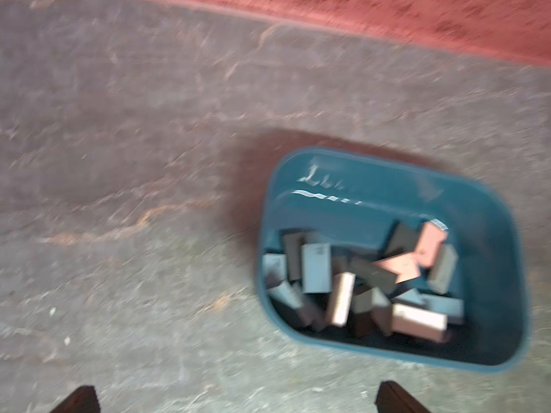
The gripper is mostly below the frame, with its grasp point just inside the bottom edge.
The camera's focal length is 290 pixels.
How much left-right adjustment before the fingers are lined up with the eraser near 439,279 in centimetres?
right by 21.2
Tell me how far into the scene the eraser near 439,279 sits, measured from the camera. [centimetres] Digits only.
29.8
